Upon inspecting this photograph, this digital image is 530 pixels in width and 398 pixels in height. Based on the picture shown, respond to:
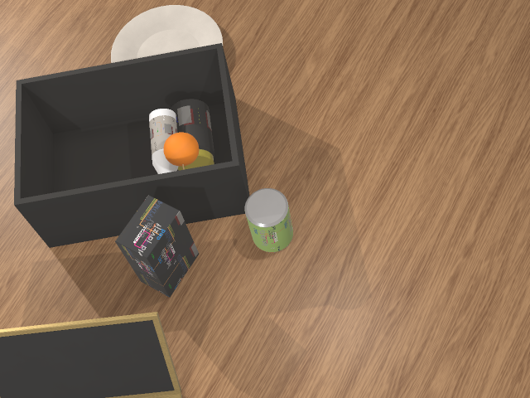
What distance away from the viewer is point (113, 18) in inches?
68.46

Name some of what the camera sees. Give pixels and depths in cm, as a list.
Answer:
- box [158, 245]: 128.7 cm
- can [269, 220]: 134.3 cm

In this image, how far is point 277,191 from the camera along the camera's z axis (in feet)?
4.485

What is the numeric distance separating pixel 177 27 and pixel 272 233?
0.570 m

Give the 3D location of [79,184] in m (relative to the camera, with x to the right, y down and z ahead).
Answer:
(-0.354, -0.028, 1.545)

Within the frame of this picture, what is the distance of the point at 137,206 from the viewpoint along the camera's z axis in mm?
1401

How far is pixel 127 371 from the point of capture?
1.285 metres

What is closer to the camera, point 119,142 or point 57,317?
point 57,317

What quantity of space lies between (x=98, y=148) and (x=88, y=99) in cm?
10.4

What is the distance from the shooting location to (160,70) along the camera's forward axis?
148.2 centimetres

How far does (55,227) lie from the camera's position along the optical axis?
1.428 m

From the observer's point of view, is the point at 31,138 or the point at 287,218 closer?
the point at 287,218

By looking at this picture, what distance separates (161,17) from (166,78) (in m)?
0.257

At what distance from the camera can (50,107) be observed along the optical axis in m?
1.533

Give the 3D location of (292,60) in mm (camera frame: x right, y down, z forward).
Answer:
(56, -278, 1631)

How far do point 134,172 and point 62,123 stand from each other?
0.181 metres

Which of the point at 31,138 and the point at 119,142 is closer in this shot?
the point at 31,138

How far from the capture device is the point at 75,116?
1.569 metres
